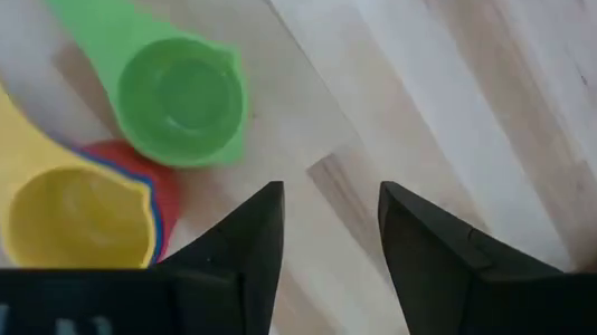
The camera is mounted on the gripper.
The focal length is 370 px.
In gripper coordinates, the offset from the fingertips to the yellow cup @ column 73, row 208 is 14.9 centimetres to the left, 6.2 centimetres down and 9.5 centimetres forward.
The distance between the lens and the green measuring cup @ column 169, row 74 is 22.9 centimetres.
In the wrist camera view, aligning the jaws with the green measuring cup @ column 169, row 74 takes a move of 9.3 centimetres to the left and 1.2 centimetres up.
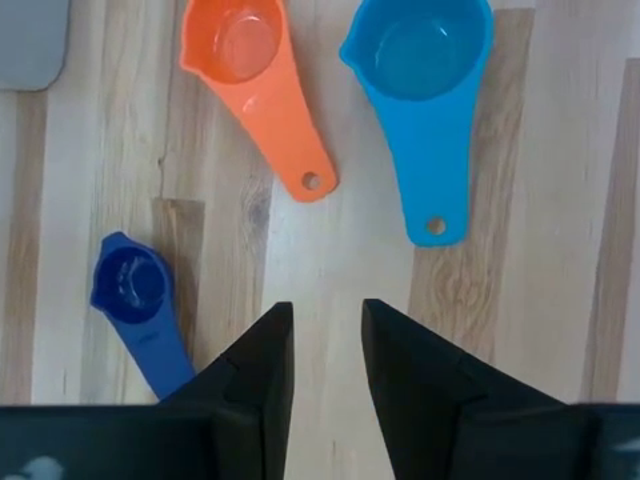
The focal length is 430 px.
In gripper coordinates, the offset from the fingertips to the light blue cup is 5.9 centimetres to the right, 7.4 centimetres up and 15.9 centimetres forward.
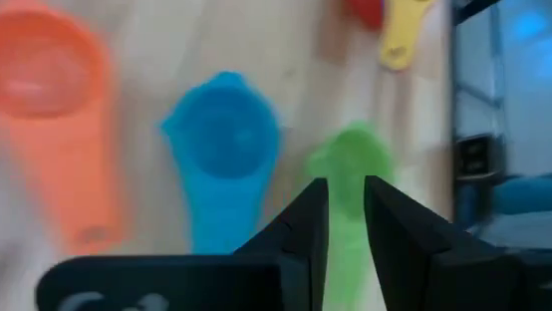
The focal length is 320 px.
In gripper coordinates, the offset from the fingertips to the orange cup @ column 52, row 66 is 16.2 centimetres to the left, 3.0 centimetres up and 8.9 centimetres forward.
